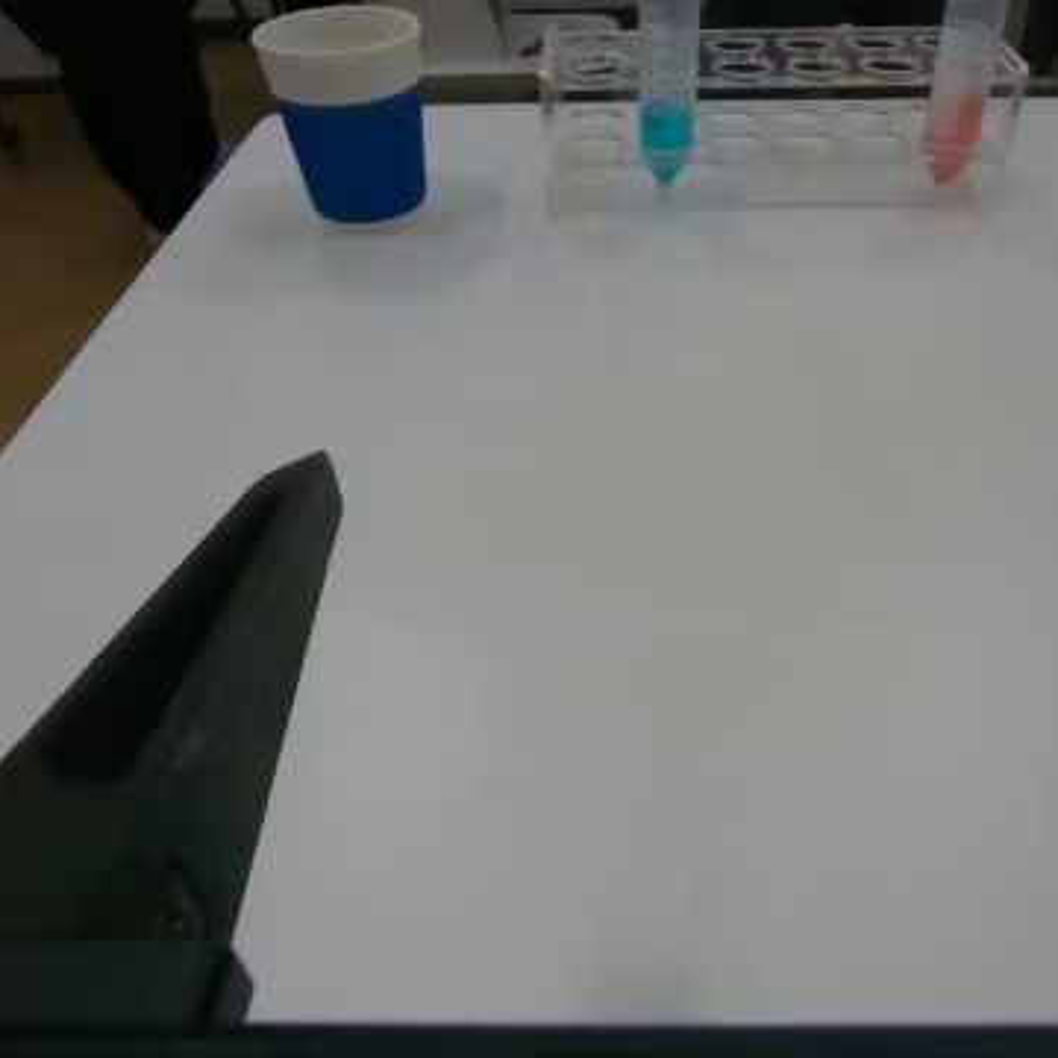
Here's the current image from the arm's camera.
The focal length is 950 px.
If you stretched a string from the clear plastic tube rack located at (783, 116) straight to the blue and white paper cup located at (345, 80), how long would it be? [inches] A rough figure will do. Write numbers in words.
eleven inches

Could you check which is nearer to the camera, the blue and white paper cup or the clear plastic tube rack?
the blue and white paper cup

